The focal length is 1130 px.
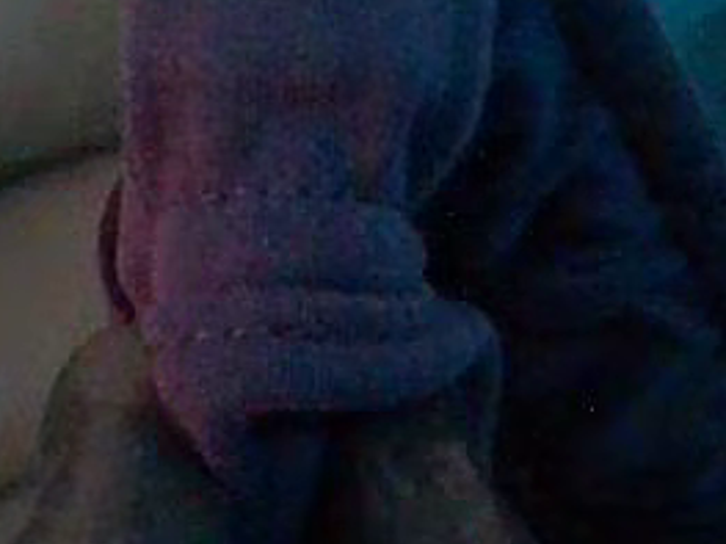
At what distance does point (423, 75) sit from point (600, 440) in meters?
0.047

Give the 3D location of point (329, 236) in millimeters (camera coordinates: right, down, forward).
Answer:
(-2, -2, 73)

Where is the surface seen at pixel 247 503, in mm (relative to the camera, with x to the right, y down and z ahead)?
(-7, 14, 69)

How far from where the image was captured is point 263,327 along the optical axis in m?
0.069

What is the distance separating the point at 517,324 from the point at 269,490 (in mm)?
45

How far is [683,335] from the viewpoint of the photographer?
108 mm

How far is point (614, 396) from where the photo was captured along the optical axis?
10.9 centimetres

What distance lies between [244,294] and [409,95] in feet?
0.063

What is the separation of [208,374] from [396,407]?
12 millimetres

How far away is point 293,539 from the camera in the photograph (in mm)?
70

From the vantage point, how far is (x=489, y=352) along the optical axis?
84mm

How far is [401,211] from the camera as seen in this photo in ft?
0.261

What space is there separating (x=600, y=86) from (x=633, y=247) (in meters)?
0.015

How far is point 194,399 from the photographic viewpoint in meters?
0.069

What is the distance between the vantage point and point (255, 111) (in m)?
0.075

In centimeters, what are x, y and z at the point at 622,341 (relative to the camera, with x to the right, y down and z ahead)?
(2.3, 0.6, 10.8)

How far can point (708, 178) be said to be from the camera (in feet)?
0.344

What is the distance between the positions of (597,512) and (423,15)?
0.188ft
